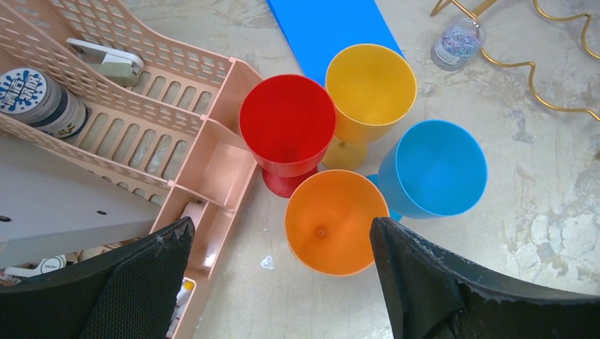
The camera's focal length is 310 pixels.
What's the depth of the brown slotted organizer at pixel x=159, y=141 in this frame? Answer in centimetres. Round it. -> 41
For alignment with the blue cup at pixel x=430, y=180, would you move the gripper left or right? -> right
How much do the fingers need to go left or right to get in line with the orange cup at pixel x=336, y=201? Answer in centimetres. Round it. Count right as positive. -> 4
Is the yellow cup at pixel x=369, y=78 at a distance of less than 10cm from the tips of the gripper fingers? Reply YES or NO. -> NO
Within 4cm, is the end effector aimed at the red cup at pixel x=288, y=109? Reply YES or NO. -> NO
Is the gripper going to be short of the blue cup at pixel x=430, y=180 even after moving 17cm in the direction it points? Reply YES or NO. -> NO
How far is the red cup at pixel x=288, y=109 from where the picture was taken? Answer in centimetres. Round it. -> 30
